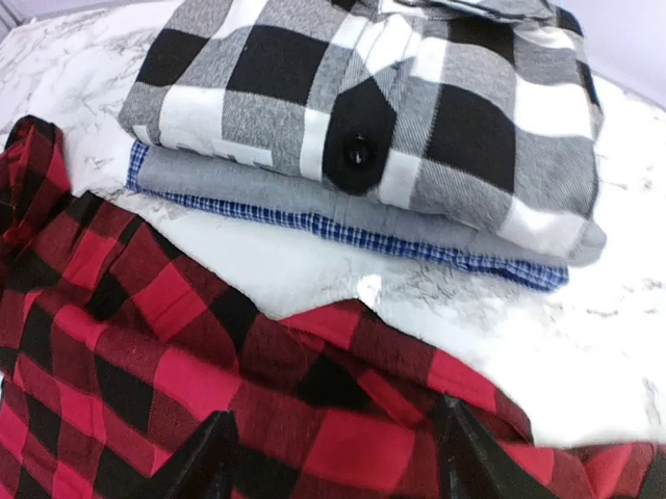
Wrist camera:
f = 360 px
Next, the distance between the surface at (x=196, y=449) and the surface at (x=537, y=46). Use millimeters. 219 millimeters
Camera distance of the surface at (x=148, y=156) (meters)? 0.194 meters
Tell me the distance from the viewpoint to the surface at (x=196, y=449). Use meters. 0.068 meters
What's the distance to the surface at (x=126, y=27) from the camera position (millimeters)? 306 millimeters
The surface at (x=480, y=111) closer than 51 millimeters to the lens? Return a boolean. false
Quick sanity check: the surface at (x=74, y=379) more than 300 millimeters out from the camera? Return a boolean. false
